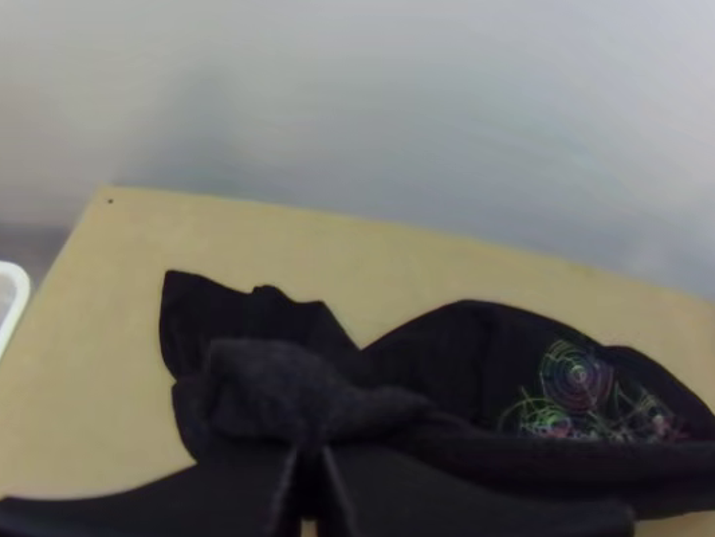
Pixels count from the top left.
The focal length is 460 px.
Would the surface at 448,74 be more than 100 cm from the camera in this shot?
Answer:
No
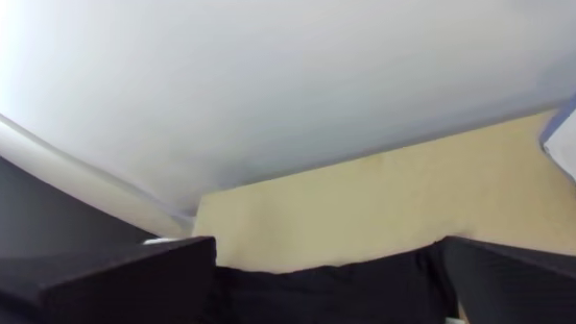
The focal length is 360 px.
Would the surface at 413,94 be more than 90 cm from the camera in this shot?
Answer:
No
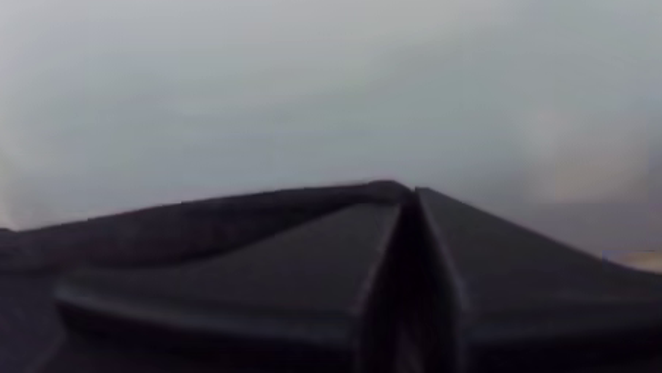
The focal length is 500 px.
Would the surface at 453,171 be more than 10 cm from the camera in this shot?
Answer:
Yes
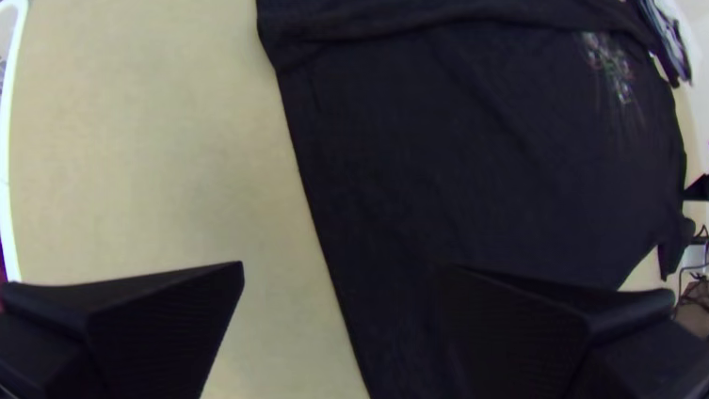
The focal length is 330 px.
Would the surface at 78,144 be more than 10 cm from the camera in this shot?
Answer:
Yes
